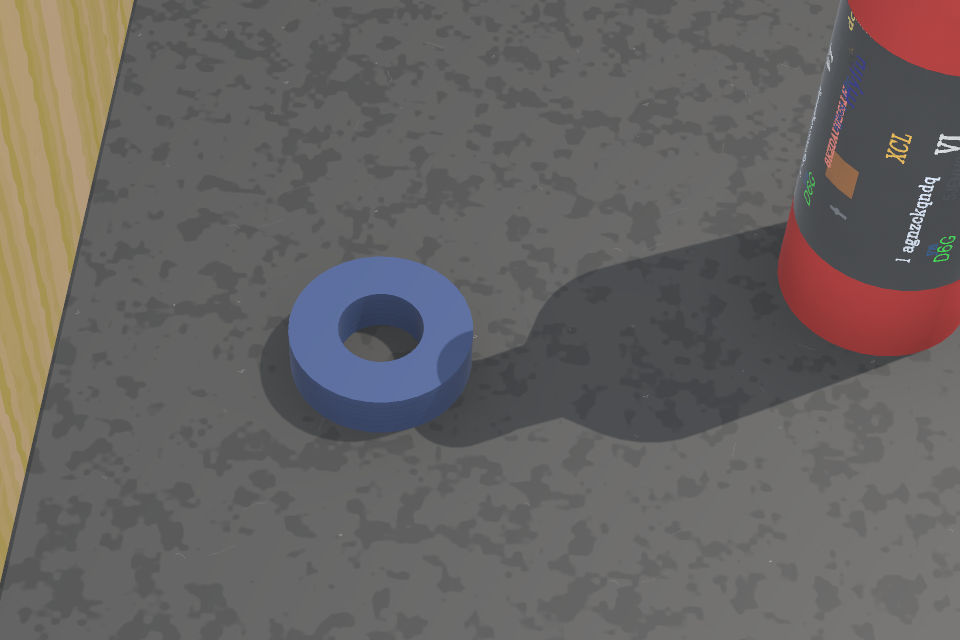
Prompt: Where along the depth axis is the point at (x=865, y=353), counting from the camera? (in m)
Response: Approximately 0.763 metres.

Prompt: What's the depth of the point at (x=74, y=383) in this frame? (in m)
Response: Approximately 0.742 metres.

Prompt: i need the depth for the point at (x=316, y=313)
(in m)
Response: Approximately 0.742 metres.

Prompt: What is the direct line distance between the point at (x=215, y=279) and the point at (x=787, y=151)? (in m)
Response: Approximately 0.243 metres.

